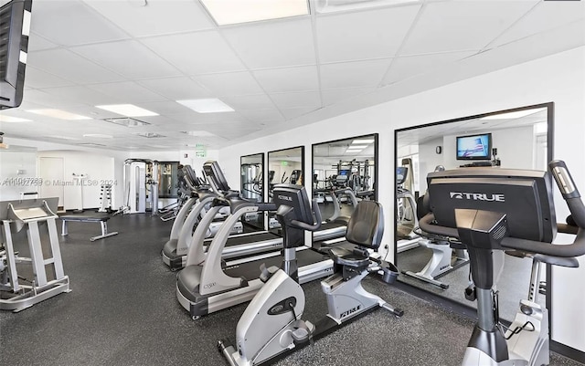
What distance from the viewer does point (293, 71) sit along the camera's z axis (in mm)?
2361

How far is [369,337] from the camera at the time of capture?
207 cm

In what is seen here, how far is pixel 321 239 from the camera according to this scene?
472 cm

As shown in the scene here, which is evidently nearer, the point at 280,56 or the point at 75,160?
the point at 280,56

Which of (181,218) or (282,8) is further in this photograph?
(181,218)

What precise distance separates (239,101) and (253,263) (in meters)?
2.46

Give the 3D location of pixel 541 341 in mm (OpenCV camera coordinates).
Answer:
(1515, 968, 1414)

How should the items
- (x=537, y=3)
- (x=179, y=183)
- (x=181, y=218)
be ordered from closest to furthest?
(x=537, y=3)
(x=181, y=218)
(x=179, y=183)

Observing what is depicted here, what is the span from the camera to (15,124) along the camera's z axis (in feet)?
16.1

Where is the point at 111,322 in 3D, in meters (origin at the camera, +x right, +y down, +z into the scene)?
(-1.77, 1.37, 2.27)

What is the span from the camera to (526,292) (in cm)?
211

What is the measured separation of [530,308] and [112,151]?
11.7m

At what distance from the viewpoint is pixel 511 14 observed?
147 cm

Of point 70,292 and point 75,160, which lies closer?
point 70,292

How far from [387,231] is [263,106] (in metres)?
2.57

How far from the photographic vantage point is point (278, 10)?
1511 millimetres

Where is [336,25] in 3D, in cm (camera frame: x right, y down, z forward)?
(31, -110, 162)

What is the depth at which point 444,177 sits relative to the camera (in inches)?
43.2

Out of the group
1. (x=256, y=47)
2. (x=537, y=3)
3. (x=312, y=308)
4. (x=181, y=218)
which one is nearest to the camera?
(x=537, y=3)

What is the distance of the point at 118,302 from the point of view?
104 inches

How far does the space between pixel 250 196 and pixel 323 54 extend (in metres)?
5.32

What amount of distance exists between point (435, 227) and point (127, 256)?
4.78m

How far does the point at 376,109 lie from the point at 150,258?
4.40 meters
